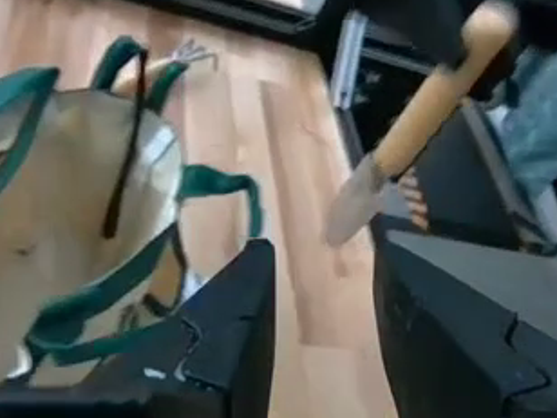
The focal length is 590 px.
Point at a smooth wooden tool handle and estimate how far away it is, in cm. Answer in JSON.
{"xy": [490, 26], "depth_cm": 22.6}
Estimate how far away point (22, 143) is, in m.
0.316
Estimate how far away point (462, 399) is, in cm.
6.7
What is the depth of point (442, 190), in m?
2.224
